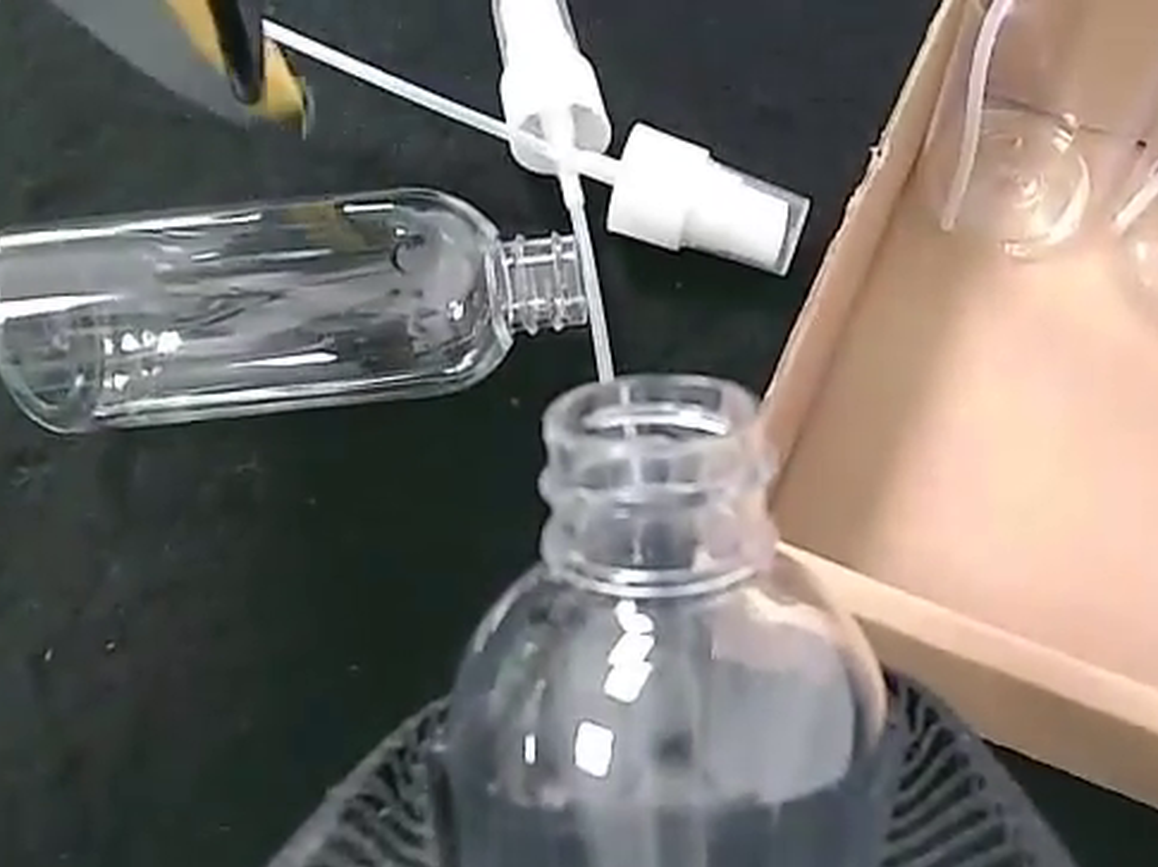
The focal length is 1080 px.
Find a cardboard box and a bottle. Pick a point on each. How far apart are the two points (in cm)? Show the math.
Cardboard box: at (1120, 526), depth ~ 22.6 cm
Bottle: at (225, 311), depth ~ 20.9 cm
Gap across the image ~ 18.3 cm
Depth gap = 22.6 - 20.9 = 1.7 cm
Total distance = sqrt(gap across the image**2 + depth gap**2) = sqrt(18.3**2 + 1.7**2) = 18.4 cm
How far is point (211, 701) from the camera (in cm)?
22.0
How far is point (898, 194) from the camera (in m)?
0.236
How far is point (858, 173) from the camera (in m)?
0.252
